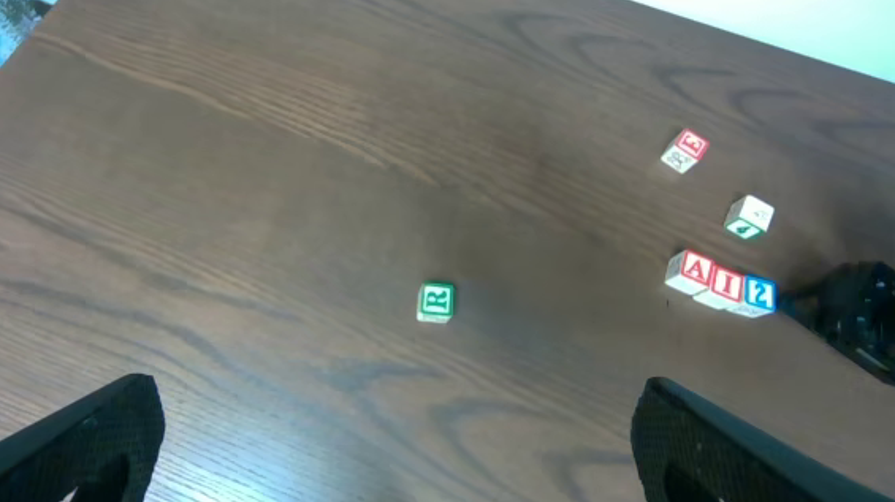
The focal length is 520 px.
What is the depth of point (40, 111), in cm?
56.0
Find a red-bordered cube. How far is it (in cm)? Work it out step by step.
Pixel: (723, 296)
Endpoints: (714, 308), (730, 272)
Size in the image = sqrt((730 - 714)**2 + (308 - 272)**2) = 39 px
Actual size ~ 3.9 cm
Depth = focal length * actual size / size in the image = 520 * 3.9 / 39 = 52.0 cm
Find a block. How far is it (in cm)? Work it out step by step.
Pixel: (750, 212)
Endpoints: (739, 236), (758, 199)
Size in the image = sqrt((758 - 739)**2 + (236 - 199)**2) = 42 px
Actual size ~ 4.1 cm
Depth = focal length * actual size / size in the image = 520 * 4.1 / 42 = 50.8 cm
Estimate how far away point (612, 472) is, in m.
0.452
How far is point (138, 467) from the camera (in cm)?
8.8
